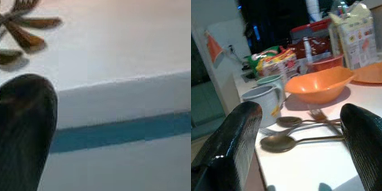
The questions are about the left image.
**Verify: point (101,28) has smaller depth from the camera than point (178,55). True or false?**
false

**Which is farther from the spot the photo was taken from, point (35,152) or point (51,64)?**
point (51,64)

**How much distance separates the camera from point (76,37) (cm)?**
29.9

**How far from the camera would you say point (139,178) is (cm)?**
30.7

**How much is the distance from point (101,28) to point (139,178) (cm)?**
12.8

